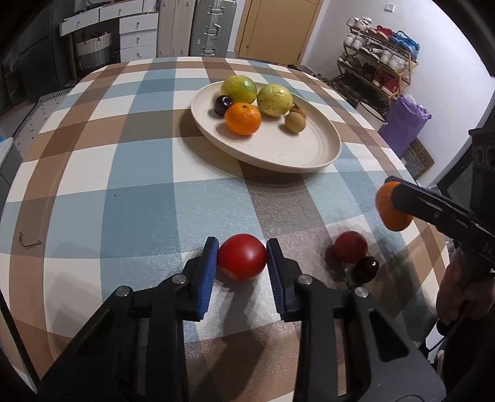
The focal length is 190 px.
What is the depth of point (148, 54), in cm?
129.6
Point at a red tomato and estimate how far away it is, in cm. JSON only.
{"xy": [241, 257], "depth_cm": 11.2}
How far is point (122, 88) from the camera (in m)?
0.263
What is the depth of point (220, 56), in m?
1.515
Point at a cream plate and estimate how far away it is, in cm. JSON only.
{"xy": [277, 150], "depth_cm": 22.0}
